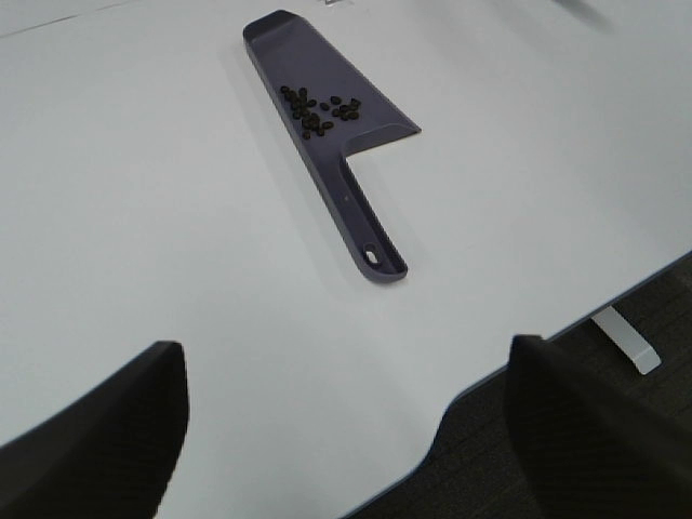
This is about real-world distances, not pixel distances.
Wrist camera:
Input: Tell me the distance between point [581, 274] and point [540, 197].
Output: Approx. 3.0 inches.
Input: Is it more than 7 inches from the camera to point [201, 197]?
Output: Yep.
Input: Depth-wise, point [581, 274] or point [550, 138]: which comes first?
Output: Point [581, 274].
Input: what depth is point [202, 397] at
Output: Approx. 14.1 inches.
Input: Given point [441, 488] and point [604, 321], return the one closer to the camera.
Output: Point [441, 488].
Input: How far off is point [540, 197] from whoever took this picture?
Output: Approx. 17.7 inches.
